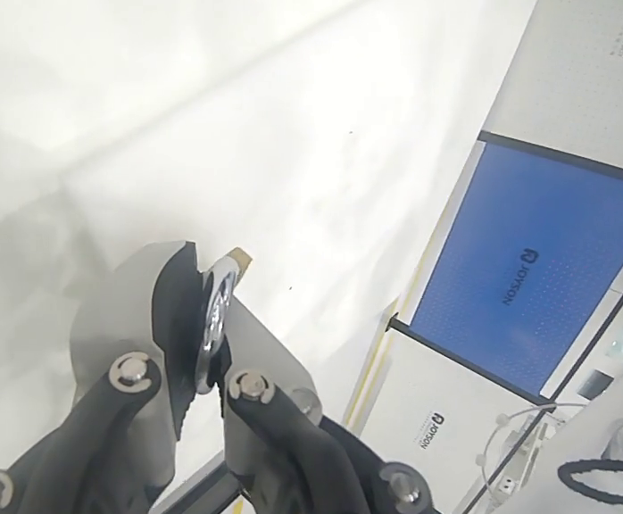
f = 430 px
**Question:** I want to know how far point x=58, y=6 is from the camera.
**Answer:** About 9 cm.

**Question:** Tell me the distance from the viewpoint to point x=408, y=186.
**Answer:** About 39 cm.

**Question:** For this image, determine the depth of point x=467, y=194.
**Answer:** About 316 cm.

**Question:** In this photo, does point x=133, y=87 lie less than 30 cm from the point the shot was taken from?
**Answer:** Yep.

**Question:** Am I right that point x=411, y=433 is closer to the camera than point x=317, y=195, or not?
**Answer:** Nope.

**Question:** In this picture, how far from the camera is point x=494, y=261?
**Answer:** About 319 cm.

